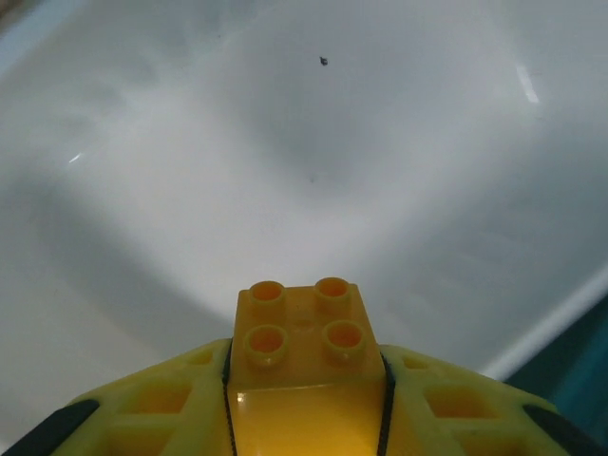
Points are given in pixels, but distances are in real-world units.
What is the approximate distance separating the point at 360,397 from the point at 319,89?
123mm

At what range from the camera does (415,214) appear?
0.582ft

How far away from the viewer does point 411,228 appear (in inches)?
7.03

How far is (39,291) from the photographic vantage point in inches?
6.01

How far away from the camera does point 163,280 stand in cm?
16.0

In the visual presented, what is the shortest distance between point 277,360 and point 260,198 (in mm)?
95

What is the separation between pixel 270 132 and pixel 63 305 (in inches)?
4.51

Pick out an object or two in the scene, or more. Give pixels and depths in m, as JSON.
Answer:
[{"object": "white floor", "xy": [285, 142], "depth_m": 0.158}, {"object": "yellow lego", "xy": [304, 328], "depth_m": 0.085}]

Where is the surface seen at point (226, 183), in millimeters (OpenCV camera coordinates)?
(-33, -18, 157)

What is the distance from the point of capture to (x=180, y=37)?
13.4 centimetres

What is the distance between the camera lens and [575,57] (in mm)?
144

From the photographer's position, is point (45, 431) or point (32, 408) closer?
point (45, 431)

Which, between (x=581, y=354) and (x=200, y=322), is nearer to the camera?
(x=581, y=354)

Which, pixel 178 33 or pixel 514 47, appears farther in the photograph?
pixel 514 47

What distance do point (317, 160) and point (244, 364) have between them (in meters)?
0.106

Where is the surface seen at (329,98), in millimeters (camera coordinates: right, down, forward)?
(11, -55, 157)

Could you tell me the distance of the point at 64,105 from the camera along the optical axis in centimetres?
11.4

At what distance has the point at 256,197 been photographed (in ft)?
0.528
